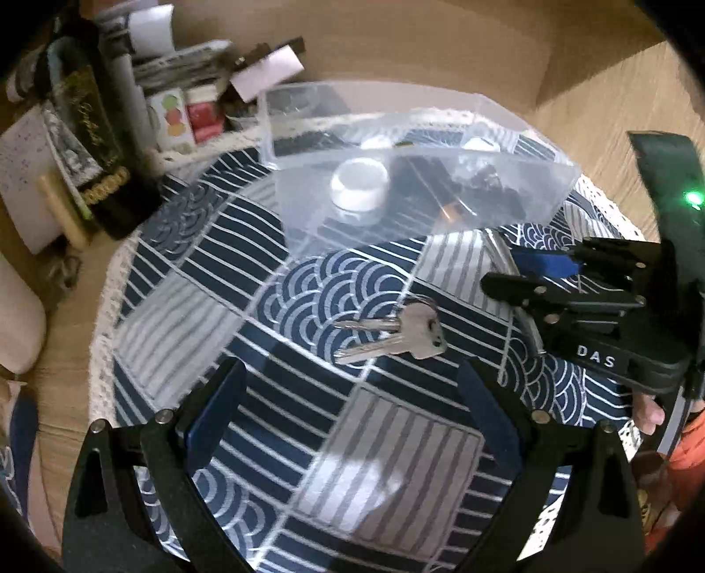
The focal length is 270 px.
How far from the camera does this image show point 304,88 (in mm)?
199

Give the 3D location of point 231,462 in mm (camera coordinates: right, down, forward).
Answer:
(-57, 84, 99)

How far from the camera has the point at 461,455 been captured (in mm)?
108

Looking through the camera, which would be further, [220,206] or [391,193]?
[220,206]

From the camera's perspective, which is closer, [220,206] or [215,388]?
[215,388]

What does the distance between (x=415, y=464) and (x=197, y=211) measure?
22.5cm

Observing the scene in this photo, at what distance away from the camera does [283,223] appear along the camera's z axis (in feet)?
0.46

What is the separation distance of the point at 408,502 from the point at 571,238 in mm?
283

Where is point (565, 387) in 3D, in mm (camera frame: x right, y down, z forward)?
(139, 66, 126)

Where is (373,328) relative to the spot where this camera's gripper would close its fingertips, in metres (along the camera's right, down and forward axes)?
(0.012, -0.011, 0.016)

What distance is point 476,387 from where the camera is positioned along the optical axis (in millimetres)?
92

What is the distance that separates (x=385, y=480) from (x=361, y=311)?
0.09m

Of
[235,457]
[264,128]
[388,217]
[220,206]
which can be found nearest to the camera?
[235,457]

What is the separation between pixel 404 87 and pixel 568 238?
0.23m

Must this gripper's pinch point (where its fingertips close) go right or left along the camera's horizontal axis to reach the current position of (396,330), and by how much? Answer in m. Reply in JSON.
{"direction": "right", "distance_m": 0.025}

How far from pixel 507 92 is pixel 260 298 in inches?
19.71

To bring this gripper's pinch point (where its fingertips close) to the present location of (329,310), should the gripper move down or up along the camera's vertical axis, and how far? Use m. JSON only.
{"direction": "up", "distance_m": 0.021}

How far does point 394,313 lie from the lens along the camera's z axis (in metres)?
0.15

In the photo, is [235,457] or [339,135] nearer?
[235,457]

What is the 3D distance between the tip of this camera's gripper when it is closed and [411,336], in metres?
0.04

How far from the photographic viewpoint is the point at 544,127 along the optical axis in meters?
0.34

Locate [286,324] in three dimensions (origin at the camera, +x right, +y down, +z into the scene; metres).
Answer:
(-0.036, 0.021, 0.144)

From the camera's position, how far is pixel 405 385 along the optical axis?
5.13 inches

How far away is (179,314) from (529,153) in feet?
1.09

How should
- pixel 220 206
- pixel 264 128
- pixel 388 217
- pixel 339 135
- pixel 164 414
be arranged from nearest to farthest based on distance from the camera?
pixel 164 414, pixel 264 128, pixel 388 217, pixel 220 206, pixel 339 135

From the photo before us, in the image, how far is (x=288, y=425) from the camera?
0.375ft

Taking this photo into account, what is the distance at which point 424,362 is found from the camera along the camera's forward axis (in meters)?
0.14
